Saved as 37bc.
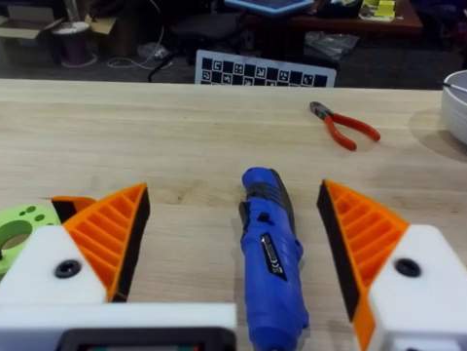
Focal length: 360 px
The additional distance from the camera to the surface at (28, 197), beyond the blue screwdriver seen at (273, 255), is 0.12 meters.
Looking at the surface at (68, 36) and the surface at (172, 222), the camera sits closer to the surface at (172, 222).
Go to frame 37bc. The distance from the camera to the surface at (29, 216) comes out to 0.36 meters.
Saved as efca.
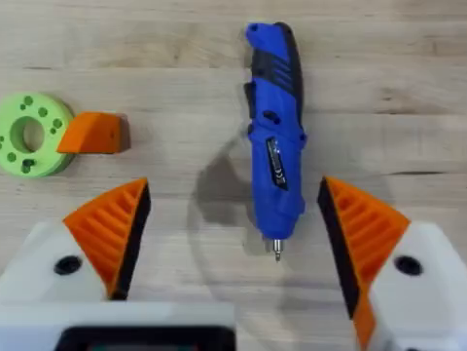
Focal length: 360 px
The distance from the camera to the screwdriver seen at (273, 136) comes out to 0.32 meters.
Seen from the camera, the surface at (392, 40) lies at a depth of 0.35 meters.
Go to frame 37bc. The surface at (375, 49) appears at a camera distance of 3.13 meters.
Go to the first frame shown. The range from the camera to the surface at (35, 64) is 3.01 meters.
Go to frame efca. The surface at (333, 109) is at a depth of 0.36 meters.
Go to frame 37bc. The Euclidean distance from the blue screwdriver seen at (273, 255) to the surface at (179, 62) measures 2.90 meters.
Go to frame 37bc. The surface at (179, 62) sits 2.97 meters from the camera.
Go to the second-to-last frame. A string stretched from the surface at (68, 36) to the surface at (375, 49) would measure 2.60 meters.
